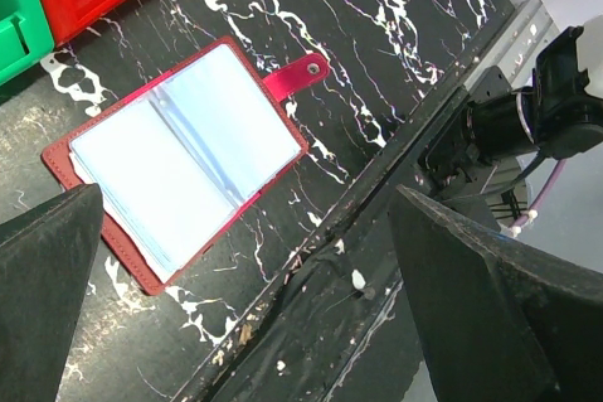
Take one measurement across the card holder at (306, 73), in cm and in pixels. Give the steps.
Actual size ≈ 10.3 cm
Edges: (159, 77), (254, 201)
Size in pixels = √((254 − 159)² + (201 − 77)²) = 156 px
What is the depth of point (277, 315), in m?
0.33
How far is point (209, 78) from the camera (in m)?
0.34
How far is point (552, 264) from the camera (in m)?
0.09
